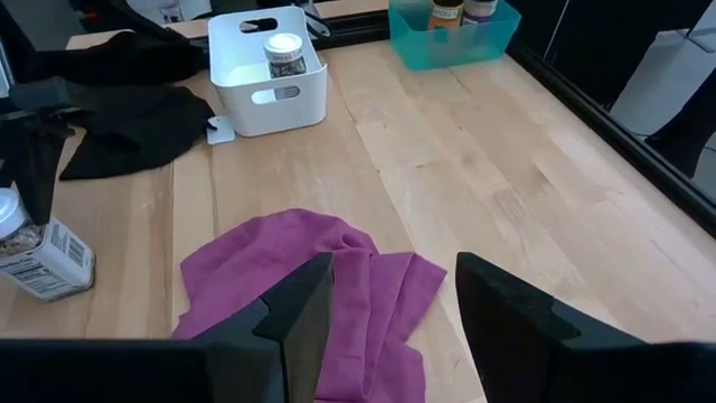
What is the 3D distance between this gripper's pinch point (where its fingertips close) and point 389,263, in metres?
0.220

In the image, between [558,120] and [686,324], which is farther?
[558,120]

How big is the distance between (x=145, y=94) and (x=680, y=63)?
2.886 m

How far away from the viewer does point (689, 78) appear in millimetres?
2066

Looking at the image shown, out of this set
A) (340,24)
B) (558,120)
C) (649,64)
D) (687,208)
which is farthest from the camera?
(649,64)

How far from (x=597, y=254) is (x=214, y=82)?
453mm

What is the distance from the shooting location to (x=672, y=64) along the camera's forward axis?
2171 mm

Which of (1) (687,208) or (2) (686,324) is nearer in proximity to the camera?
(2) (686,324)

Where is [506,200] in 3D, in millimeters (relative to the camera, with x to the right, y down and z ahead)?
(163, -3, 407)

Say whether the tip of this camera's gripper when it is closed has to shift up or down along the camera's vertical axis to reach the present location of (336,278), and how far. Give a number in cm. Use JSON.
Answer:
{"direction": "down", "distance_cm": 4.6}

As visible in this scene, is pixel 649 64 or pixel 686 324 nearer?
pixel 686 324

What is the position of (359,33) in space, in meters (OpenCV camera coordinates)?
(-0.003, -0.298, 0.630)

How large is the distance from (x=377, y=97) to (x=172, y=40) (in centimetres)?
31.3

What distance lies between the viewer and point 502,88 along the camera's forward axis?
544 millimetres

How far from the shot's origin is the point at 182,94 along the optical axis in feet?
1.675

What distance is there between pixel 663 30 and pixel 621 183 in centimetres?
283.0

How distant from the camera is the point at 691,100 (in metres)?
1.412

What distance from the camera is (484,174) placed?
0.433 m

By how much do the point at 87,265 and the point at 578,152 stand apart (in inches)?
21.97

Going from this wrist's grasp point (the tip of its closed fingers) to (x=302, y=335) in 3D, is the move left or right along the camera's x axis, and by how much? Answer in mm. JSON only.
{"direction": "left", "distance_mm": 22}

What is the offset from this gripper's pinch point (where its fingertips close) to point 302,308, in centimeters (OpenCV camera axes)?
(-2.2, 0.1, -4.0)

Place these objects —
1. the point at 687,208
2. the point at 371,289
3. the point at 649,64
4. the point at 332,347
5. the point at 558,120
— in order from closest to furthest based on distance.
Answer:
the point at 332,347
the point at 371,289
the point at 687,208
the point at 558,120
the point at 649,64

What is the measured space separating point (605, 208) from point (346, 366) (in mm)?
333

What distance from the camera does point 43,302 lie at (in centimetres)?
33.1

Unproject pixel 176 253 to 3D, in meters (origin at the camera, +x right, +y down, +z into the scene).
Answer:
(-0.188, 0.050, 0.365)

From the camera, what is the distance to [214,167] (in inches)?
17.43

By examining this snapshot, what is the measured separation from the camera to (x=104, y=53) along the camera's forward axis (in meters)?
0.503
